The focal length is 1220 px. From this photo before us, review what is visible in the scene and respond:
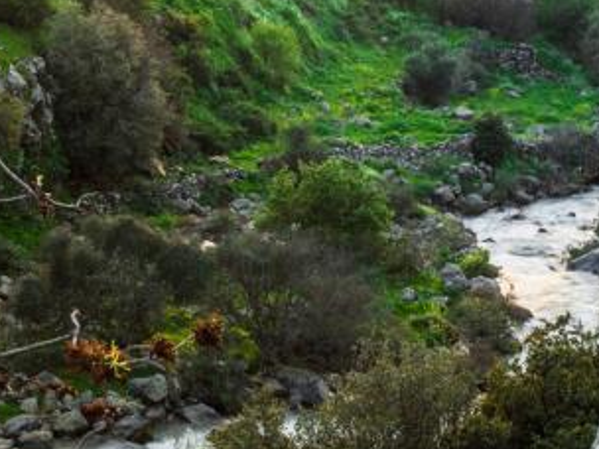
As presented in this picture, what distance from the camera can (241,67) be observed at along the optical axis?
1576 inches

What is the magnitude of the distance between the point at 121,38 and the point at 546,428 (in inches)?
843

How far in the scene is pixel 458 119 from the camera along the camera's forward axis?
4144 centimetres

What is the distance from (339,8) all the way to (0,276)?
26.5 m

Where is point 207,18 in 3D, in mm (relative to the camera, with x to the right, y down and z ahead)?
(-2990, -6724, 39665)

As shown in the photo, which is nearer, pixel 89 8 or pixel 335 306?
pixel 335 306

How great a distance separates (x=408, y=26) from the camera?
49599 millimetres

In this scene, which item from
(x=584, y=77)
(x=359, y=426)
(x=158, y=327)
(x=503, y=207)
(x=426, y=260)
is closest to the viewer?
(x=359, y=426)

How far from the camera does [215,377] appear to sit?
2140cm

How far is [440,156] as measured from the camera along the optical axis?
1478 inches

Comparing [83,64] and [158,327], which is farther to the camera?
[83,64]

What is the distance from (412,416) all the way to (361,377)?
733 millimetres

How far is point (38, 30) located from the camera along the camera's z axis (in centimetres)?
3251

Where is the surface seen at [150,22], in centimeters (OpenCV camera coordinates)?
(-451, -614, 3700)

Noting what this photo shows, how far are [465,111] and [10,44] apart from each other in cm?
1694

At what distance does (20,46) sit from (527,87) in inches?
863

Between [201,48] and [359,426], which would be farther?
[201,48]

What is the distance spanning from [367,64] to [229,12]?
7013mm

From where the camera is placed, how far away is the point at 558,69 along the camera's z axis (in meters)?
48.3

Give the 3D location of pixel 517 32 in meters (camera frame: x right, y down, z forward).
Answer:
(9.11, -8.03, 50.13)

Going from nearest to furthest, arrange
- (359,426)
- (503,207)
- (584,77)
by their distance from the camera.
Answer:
(359,426) < (503,207) < (584,77)

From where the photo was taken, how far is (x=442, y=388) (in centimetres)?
1294

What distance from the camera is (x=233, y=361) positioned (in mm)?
22092
